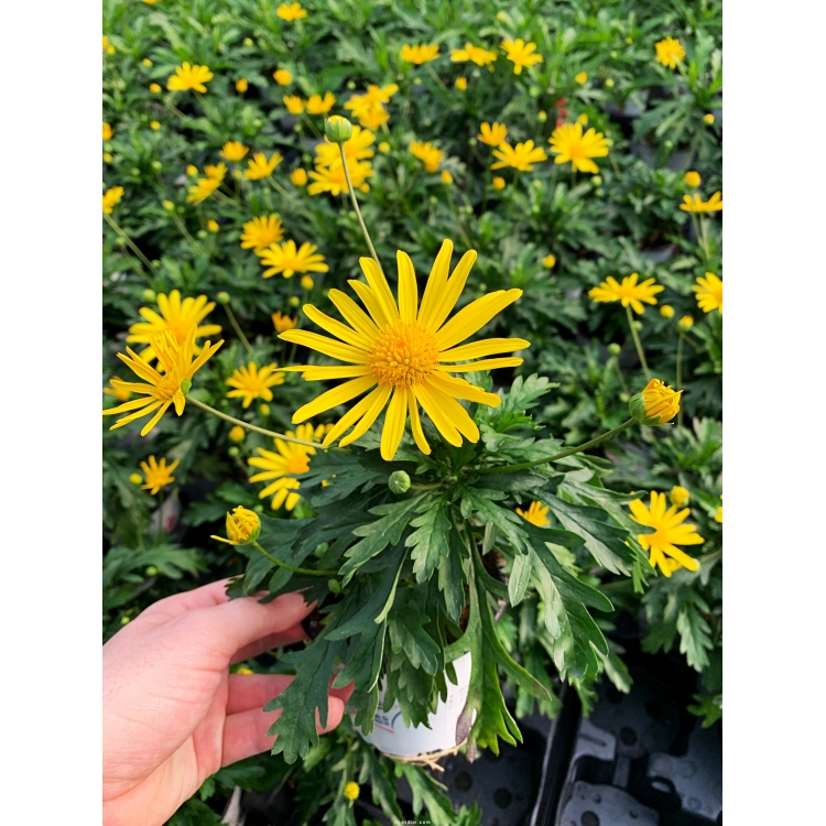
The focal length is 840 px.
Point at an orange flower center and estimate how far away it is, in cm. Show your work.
Pixel: (403, 354)
Opposite edges: (373, 376), (432, 334)
Size in the image = sqrt((432 - 373)^2 + (376 - 334)^2) = 72 px
True size ≈ 2.1 cm
Distance from the camera = focal length * true size / size in the image = 840 * 2.1 / 72 = 24.5 cm
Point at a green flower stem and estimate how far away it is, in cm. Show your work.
Pixel: (560, 454)
Opposite edges: (477, 473), (636, 422)
Size in the image = sqrt((636 - 477)^2 + (473 - 422)^2) = 167 px
True size ≈ 5.0 cm
Distance from the camera = focal length * true size / size in the image = 840 * 5.0 / 167 = 25.1 cm
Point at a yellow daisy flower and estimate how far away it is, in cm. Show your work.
Pixel: (406, 352)
Opposite edges: (294, 414), (521, 293)
Size in the image = sqrt((521 - 294)^2 + (414 - 293)^2) = 257 px
True size ≈ 7.5 cm
Distance from the camera = focal length * true size / size in the image = 840 * 7.5 / 257 = 24.5 cm
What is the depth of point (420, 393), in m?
0.244
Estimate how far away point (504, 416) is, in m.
0.270
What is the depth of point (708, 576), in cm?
34.7
